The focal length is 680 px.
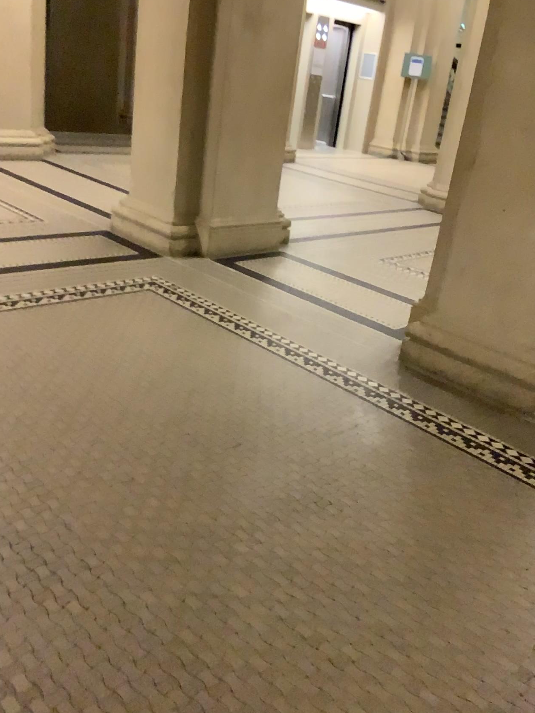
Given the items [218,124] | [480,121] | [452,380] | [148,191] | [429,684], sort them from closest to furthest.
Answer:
[429,684]
[480,121]
[452,380]
[218,124]
[148,191]

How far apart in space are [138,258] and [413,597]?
10.3 ft

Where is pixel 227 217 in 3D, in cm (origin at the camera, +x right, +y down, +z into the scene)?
(-28, -97, 473)

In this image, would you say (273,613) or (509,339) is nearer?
(273,613)

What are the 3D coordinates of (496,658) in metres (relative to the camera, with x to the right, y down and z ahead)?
(0.56, 0.73, 1.67)

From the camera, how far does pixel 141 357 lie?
3.01 metres

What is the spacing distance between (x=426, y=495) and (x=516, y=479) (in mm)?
408

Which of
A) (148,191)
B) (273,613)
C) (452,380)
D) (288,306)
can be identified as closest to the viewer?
(273,613)

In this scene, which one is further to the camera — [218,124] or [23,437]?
[218,124]

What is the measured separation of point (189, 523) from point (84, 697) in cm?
62

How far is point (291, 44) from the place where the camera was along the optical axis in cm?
461

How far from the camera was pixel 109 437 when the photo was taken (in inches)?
93.7

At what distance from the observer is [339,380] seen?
305cm

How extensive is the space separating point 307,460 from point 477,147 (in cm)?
162

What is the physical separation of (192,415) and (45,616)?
106 cm

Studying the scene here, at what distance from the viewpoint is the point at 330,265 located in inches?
183

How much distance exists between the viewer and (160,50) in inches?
174

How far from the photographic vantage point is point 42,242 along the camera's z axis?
14.6 feet

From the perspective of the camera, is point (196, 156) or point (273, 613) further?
point (196, 156)

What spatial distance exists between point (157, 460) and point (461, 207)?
185 centimetres

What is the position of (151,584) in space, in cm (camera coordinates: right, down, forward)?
(-29, 58, 177)

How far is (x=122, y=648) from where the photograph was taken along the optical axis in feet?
5.18

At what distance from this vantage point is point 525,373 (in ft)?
9.84
